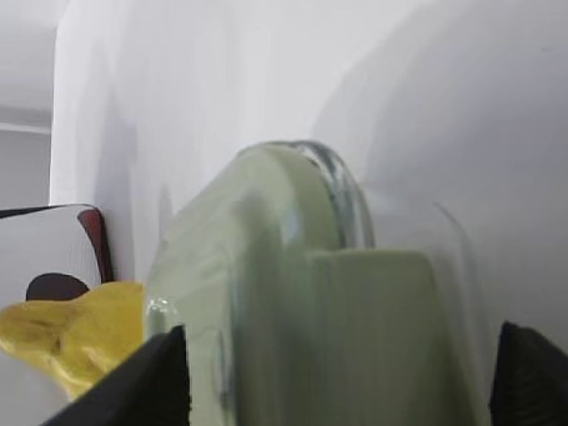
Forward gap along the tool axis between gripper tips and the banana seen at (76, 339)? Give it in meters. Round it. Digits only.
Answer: 0.16
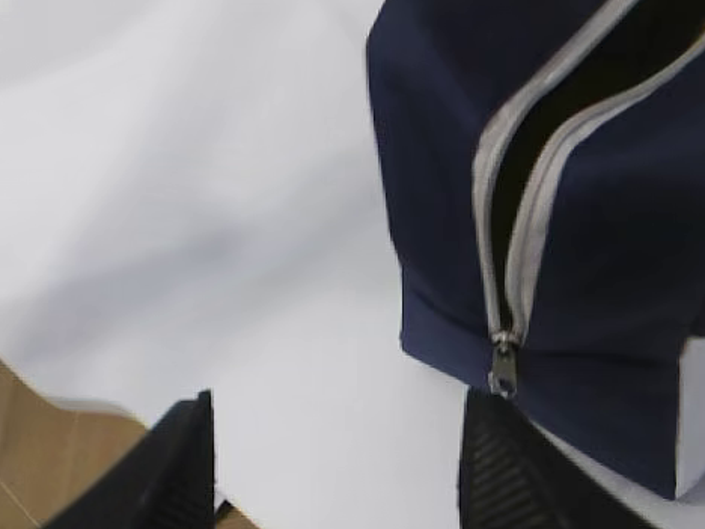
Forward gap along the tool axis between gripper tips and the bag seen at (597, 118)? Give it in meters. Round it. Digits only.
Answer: 0.09
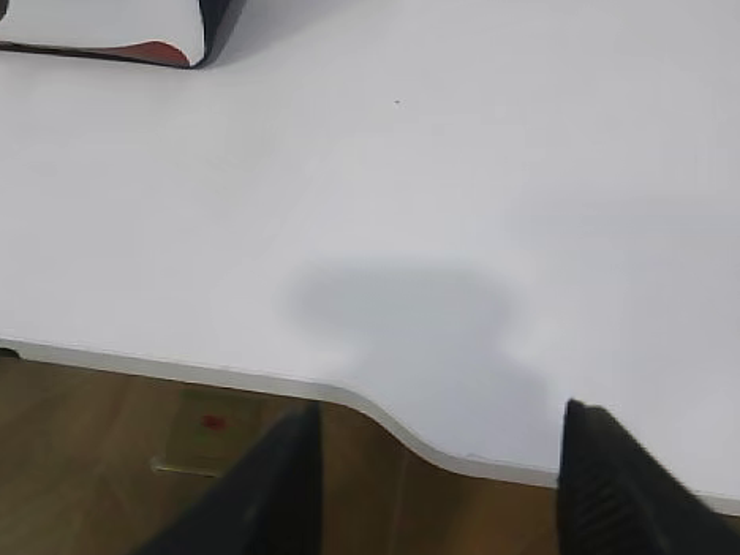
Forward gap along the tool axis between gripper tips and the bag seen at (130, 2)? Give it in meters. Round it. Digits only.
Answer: 0.33
